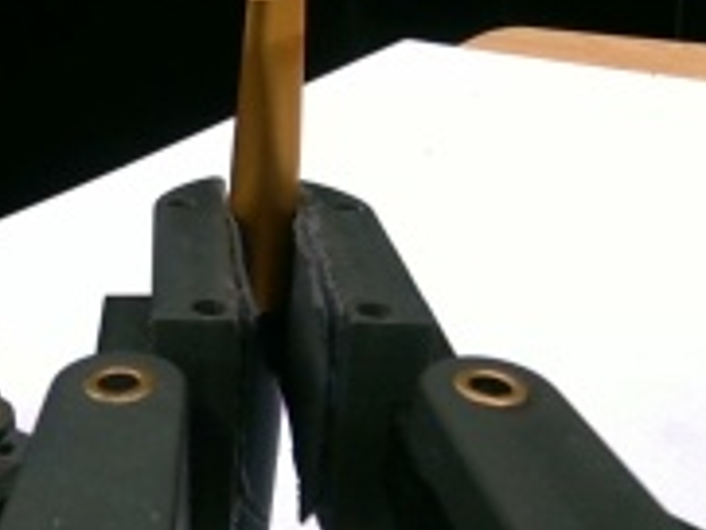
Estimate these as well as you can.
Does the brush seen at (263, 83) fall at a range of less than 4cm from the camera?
No.

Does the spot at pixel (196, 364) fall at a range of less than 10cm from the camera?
Yes.

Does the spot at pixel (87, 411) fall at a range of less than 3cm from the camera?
No.

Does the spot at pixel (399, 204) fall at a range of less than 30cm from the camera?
No.

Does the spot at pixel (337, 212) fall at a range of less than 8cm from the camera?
No.

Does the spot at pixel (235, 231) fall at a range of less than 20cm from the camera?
Yes.

